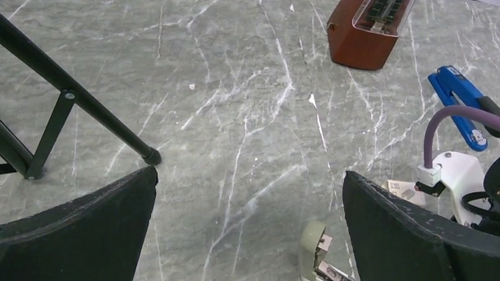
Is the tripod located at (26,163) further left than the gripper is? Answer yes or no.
Yes.
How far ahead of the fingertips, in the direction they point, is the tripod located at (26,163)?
Approx. 0.094 m.
